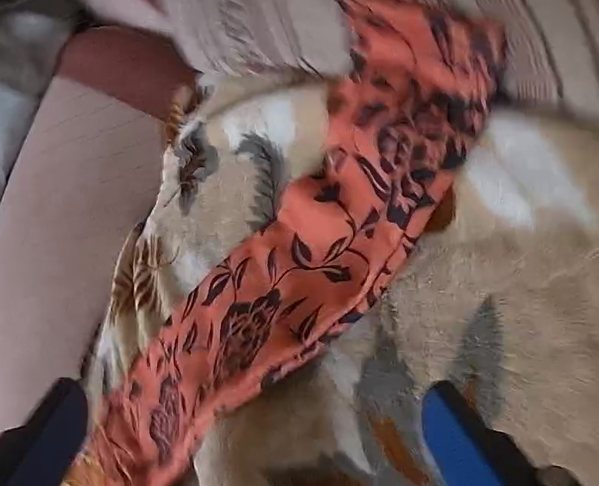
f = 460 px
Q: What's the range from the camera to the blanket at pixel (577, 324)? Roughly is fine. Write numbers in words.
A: Six inches
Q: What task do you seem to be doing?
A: Probably handling or folding fabric.
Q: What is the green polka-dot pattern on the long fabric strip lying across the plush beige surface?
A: It's not green polka dots; it's dark floral on orange-red.
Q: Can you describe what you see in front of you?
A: A long strip of folded orange-red fabric with a dark floral pattern lies diagonally across a plush beige blanket with grey, white and brown markings. Striped fabric is bunched up at the top, and a plain pale pinkish surface shows on the left. The dark and blue tips of my gripper are visible in the lower corners.
